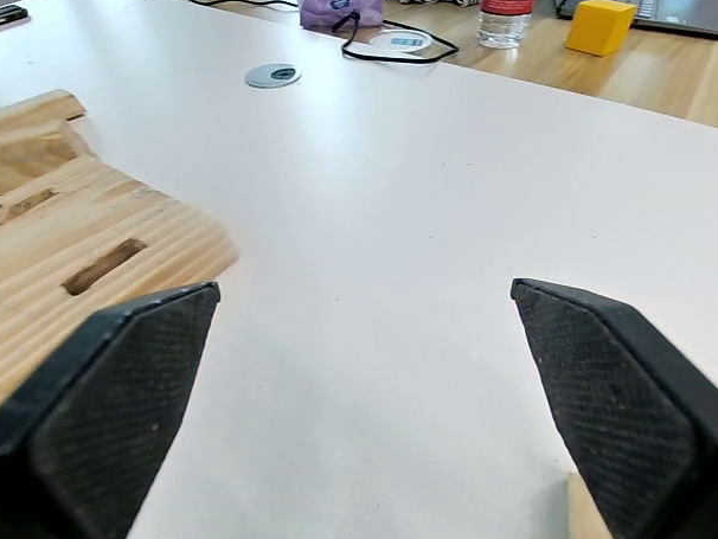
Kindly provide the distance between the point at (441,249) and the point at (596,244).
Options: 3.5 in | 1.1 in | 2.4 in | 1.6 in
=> 3.5 in
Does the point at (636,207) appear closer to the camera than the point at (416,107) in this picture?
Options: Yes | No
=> Yes
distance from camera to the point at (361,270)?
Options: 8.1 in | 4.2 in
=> 8.1 in
